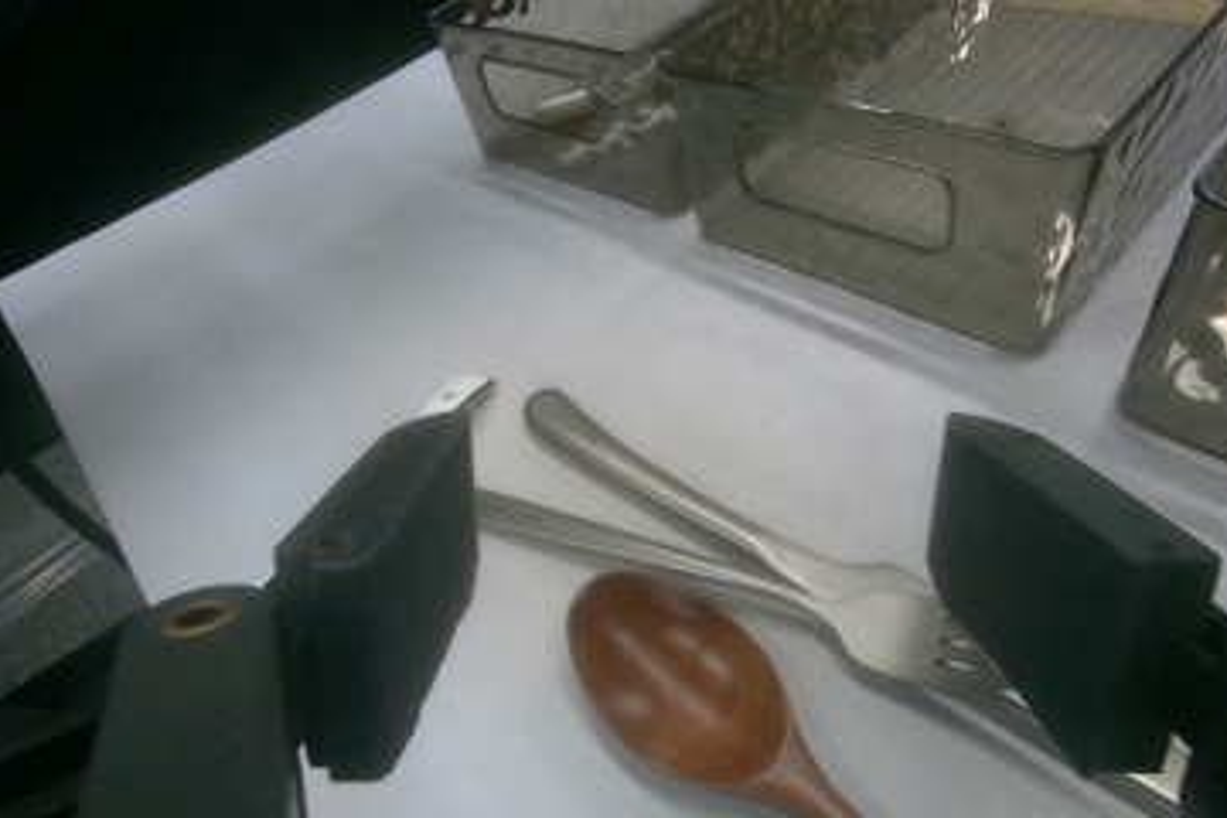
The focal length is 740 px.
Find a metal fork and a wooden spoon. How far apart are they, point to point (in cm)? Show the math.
Metal fork: at (836, 591), depth ≈ 20.2 cm
Wooden spoon: at (683, 673), depth ≈ 17.7 cm
Offset across the image ≈ 4.6 cm
Depth offset = 20.2 - 17.7 = 2.5 cm
Total distance = √(offset across the image² + depth offset²) = √(4.6² + 2.5²) = 5.2 cm
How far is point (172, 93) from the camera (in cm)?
98.0
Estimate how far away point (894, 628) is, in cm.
19.0
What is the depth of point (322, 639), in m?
0.066
